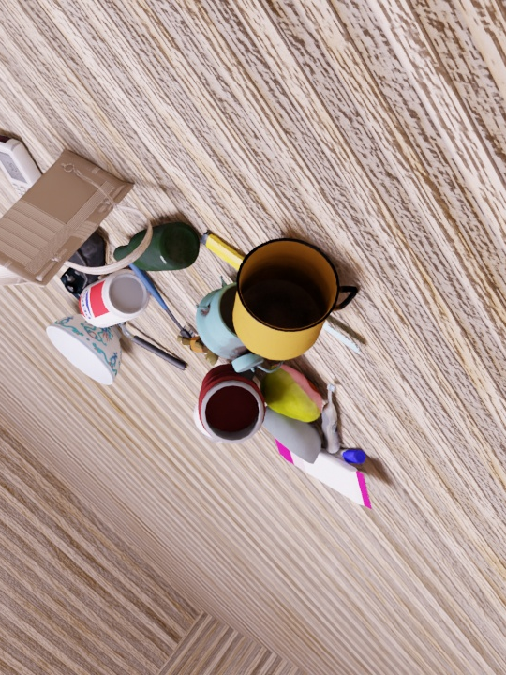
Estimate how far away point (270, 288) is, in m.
0.954
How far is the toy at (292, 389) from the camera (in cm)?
112.7
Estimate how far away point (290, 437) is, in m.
1.177
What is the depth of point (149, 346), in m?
1.372
